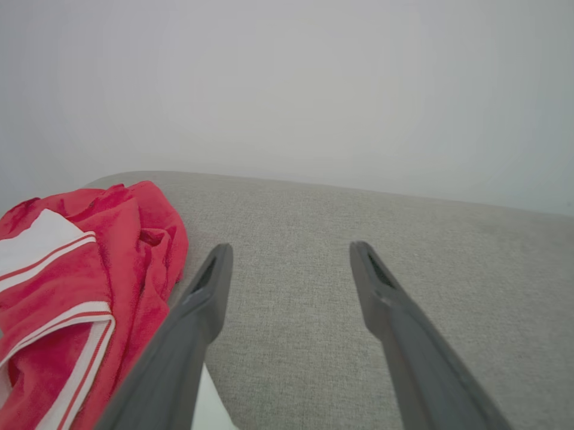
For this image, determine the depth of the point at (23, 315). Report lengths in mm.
Roughly 200 mm.
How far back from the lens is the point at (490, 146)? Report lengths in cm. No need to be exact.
Looks like 57 cm.
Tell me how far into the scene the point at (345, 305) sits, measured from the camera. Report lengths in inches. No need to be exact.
It's 10 in away.
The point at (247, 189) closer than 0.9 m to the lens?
yes
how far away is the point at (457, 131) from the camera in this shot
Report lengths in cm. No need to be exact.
It's 56 cm away.
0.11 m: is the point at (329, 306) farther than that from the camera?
yes
